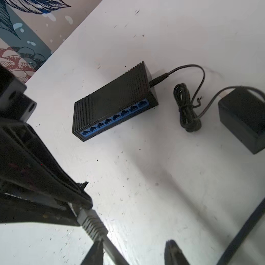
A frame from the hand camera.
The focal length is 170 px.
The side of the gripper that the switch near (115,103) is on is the left.
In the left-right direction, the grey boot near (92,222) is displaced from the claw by 26 mm to the left.
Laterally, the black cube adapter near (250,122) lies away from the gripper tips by 99 mm to the right.
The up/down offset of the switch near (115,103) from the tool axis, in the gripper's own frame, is 31 mm up.
